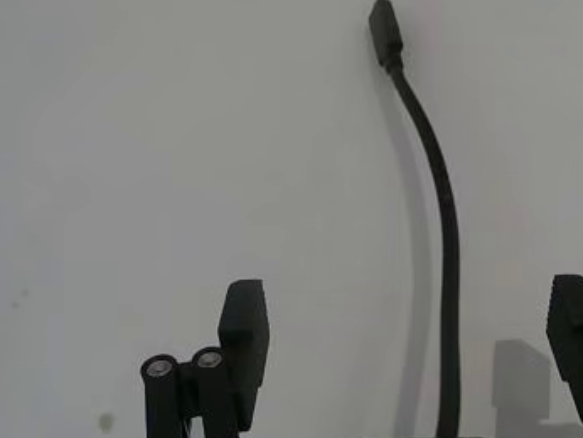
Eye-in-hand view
How far does point <24, 86> lie from the point of view of this shot? Answer in meters. Just the number. Answer: 0.324
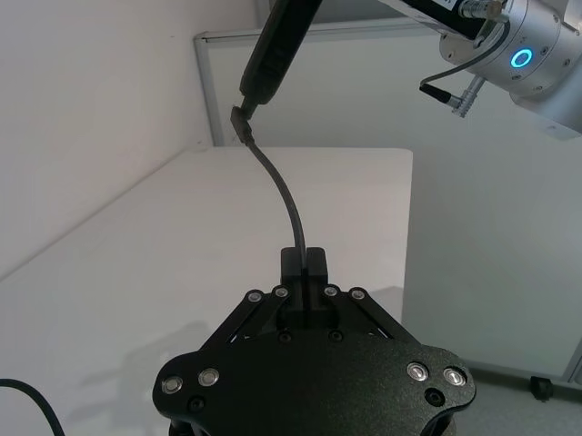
How far does point <431, 325> lie from the point of view of this shot? Answer in meters. Just the number. Answer: 1.160
